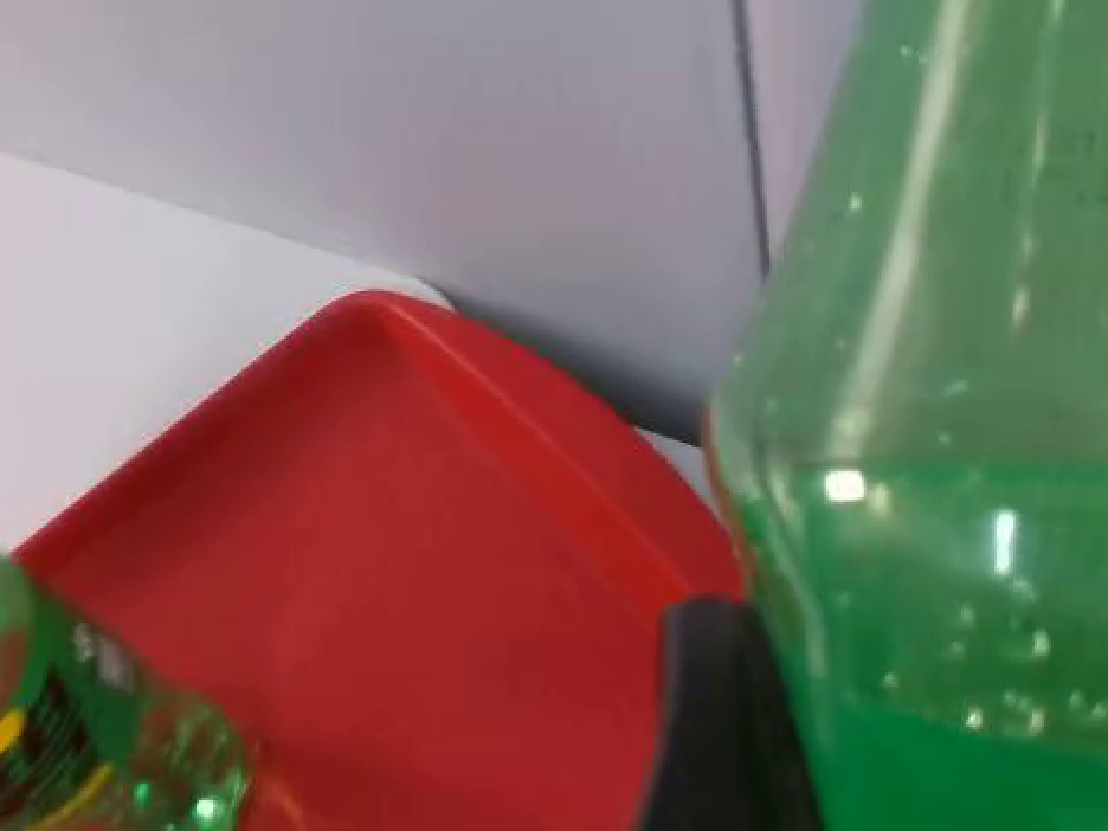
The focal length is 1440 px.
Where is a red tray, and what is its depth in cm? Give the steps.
Pixel: (410, 552)
Opposite edges: (262, 739), (629, 430)
Span in pixels = √((629 − 262)² + (739 − 430)²) = 480 px
Actual span ≈ 15.3 cm
Distance = focal length × actual span ÷ span in pixels = 1440 × 15.3 ÷ 480 = 45.9 cm
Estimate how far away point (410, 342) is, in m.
0.498
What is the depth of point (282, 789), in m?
0.450
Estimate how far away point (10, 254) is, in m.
0.587
